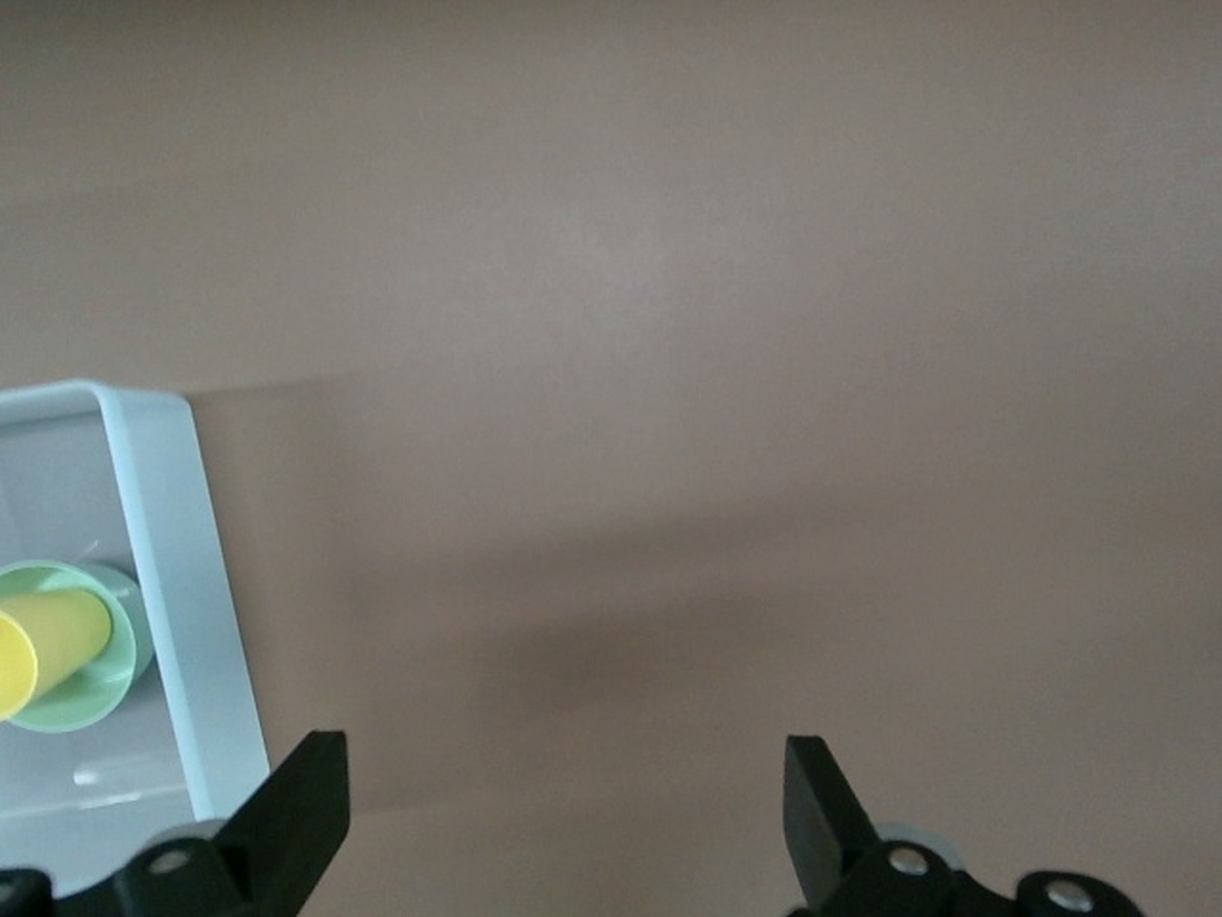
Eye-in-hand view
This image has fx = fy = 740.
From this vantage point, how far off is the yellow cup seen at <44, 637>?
46.6 cm

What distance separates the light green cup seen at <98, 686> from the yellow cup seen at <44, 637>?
7.4 cm

